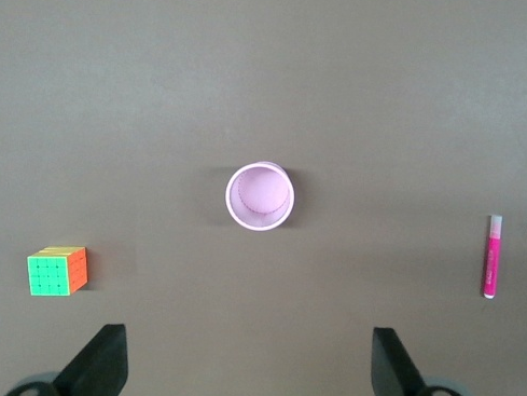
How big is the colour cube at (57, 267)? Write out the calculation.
True span ~ 7.2 cm
Edge pixels: (57, 247), (57, 295)
Apparent span = 295 - 247 = 48 px
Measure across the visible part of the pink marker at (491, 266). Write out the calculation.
True span ~ 13.2 cm
Edge pixels: (488, 298), (497, 215)
Apparent span = sqrt((497 - 488)**2 + (298 - 215)**2) = 83 px
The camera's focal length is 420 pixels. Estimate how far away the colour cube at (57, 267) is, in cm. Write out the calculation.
Distance from the camera = focal length * true span / apparent span = 420 * 7.2 / 48 = 63.0 cm
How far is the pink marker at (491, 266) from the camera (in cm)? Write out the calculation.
Distance from the camera = focal length * true span / apparent span = 420 * 13.2 / 83 = 66.8 cm
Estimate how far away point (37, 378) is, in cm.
70.1
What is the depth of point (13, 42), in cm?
62.6
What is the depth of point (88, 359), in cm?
12.5
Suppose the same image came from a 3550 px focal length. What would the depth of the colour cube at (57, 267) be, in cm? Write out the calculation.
Distance from the camera = focal length * true span / apparent span = 3550 * 7.2 / 48 = 532.5 cm
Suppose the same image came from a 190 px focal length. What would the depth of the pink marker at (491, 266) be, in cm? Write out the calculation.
Distance from the camera = focal length * true span / apparent span = 190 * 13.2 / 83 = 30.2 cm
